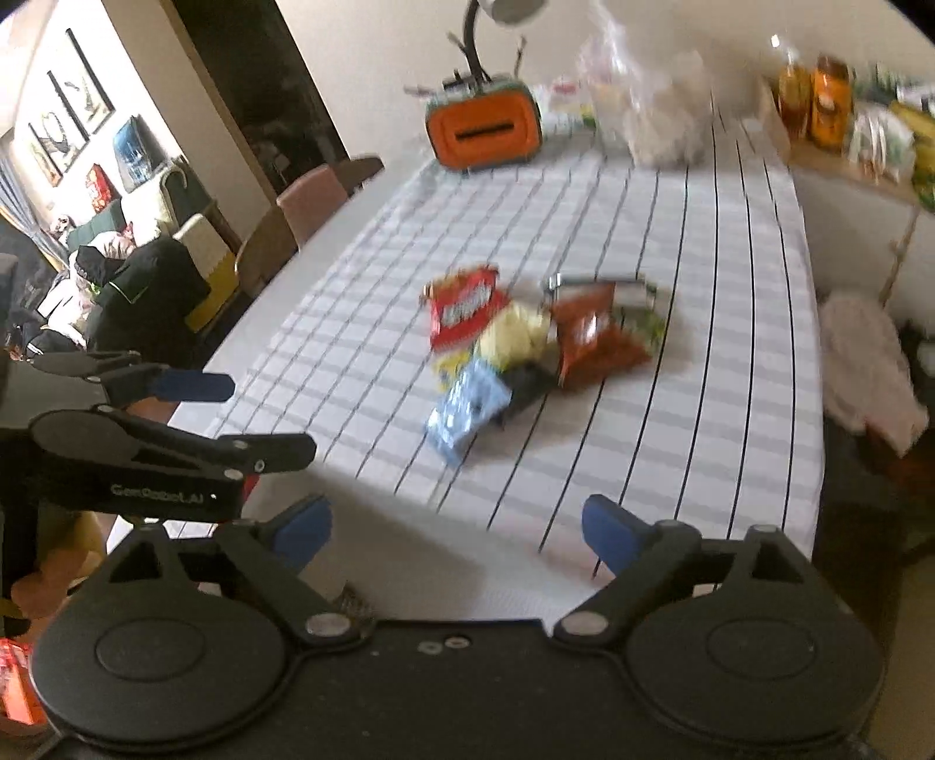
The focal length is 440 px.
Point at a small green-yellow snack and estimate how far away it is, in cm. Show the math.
Pixel: (514, 339)
Endpoints: (493, 367), (537, 311)
Size in pixels = √((537 − 493)² + (367 − 311)²) = 71 px
Real size ≈ 6.6 cm
Distance = focal length × real size ÷ size in pixels = 440 × 6.6 ÷ 71 = 40.9 cm
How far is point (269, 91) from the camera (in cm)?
253.7
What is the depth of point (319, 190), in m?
0.863
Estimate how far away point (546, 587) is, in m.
0.301
